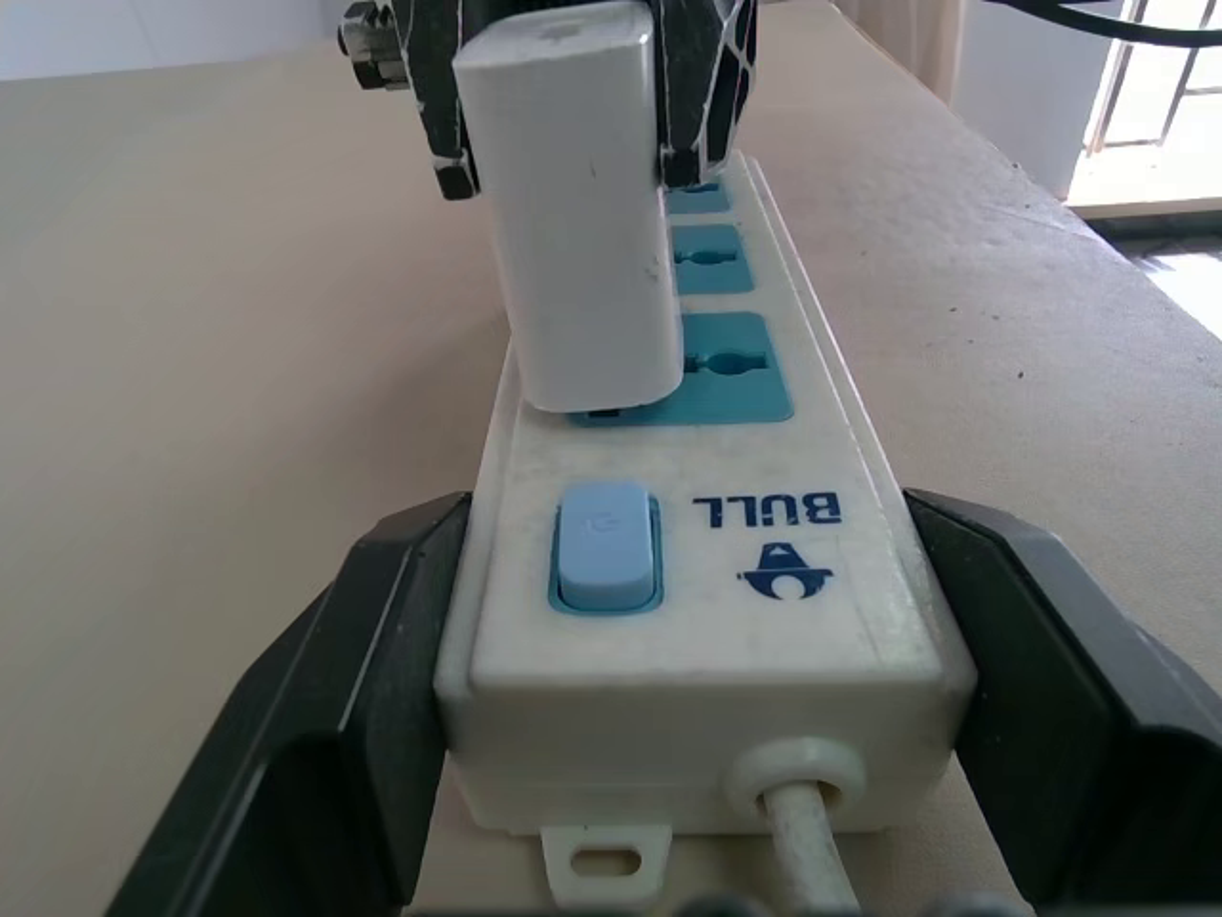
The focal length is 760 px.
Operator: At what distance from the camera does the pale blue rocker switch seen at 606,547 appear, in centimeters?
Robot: 8.5
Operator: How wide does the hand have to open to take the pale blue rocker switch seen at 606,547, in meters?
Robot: 0.012
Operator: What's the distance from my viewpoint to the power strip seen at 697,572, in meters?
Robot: 0.086
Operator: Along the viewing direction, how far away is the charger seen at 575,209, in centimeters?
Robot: 8.8
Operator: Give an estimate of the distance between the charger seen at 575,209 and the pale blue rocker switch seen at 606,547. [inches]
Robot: 1.5
